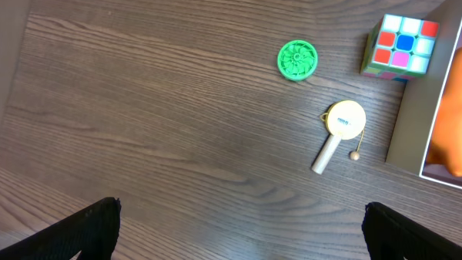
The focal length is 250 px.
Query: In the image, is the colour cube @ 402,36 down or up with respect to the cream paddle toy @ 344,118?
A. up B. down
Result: A.
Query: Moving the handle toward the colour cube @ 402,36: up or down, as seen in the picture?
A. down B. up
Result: B.
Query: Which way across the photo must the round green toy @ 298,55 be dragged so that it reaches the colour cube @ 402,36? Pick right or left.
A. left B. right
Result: B.
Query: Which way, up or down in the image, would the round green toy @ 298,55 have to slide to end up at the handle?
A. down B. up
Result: A.
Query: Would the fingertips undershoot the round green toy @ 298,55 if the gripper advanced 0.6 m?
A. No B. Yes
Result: A.
